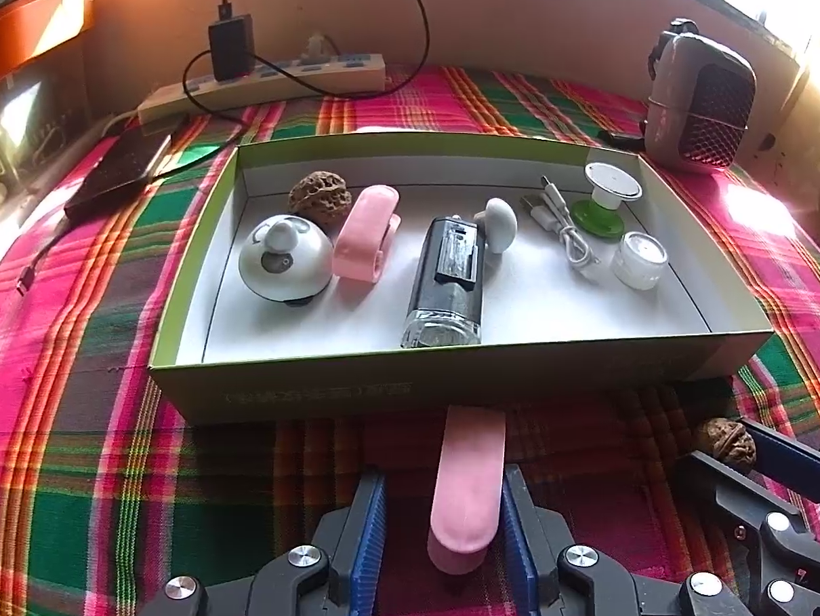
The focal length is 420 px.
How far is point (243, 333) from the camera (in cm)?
15.4
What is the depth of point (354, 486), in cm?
12.8
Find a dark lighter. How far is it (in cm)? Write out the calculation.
Position in the image: (447, 283)
Opposite edges: (415, 281), (482, 285)
Apparent size = √((482 − 415)² + (285 − 281)²) = 67 px
True size ≈ 2.5 cm
Distance from the camera = focal length × true size ÷ apparent size = 420 × 2.5 ÷ 67 = 15.7 cm
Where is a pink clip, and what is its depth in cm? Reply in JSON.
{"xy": [465, 492], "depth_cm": 10.9}
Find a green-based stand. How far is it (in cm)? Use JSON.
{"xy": [607, 200], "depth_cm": 20.0}
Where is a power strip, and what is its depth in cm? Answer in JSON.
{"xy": [278, 82], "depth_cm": 30.1}
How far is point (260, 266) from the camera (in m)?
0.151
